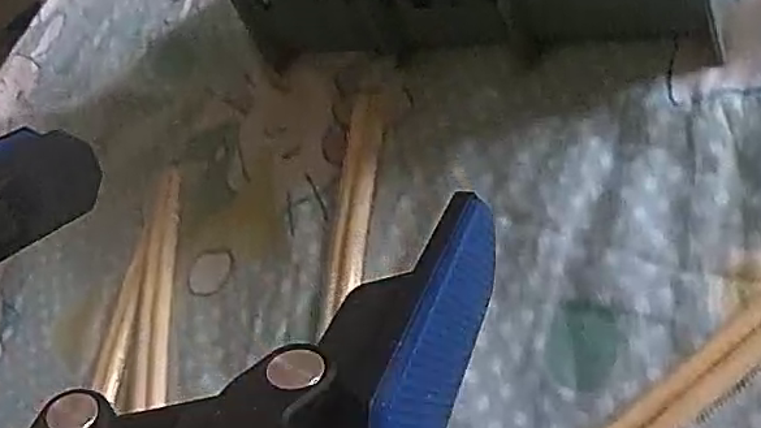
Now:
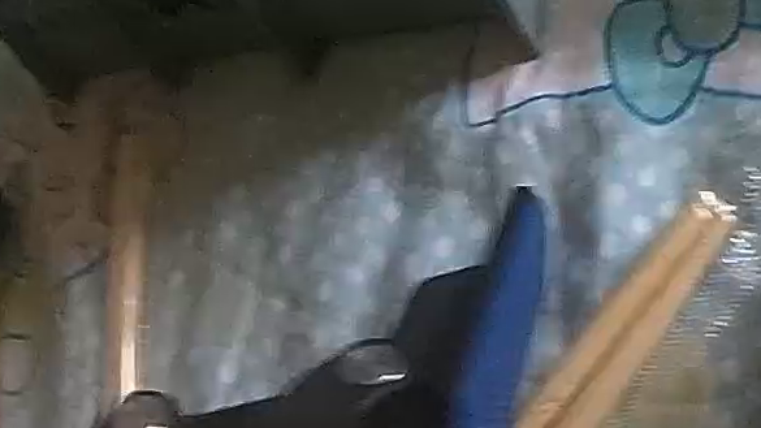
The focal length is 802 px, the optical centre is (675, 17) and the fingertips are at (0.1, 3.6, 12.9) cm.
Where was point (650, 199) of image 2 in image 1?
out of view
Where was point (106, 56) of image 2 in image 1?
[336, 35]
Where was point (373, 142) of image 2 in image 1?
[593, 112]
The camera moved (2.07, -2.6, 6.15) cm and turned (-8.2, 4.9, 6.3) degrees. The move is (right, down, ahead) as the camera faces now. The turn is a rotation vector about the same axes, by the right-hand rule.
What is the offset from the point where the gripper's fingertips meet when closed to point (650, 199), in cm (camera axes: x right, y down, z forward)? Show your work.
In image 1: out of view, so can't triangulate
Depth ≈ 12.8 cm
Right of the camera = (x − centre x) × depth ÷ focal length = (650 − 675) × 12.8 ÷ 802 = -0.4 cm
Down from the camera = (y − centre y) × depth ÷ focal length = (199 − 17) × 12.8 ÷ 802 = 2.9 cm
From the fingertips = (right, down, depth) − fingertips = (-0.4, 2.9, 12.8) − (0.1, 3.6, 12.9) = (-0.5, -0.7, -0.1) cm
Would closing now pinch that exact spot? yes
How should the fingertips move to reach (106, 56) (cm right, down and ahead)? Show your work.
In image 1: (336, 35)
Lens distortion: too large to triangulate
Depth ≈ 18.2 cm
Right of the camera ≈ -15.9 cm
Down from the camera ≈ 1.1 cm
From the fingertips = (right, down, depth) − fingertips = (-15.9, 1.1, 18.2) − (0.1, 3.6, 12.9) = (-16.0, -2.5, 5.3) cm
Would closing now pinch that exact spot? no
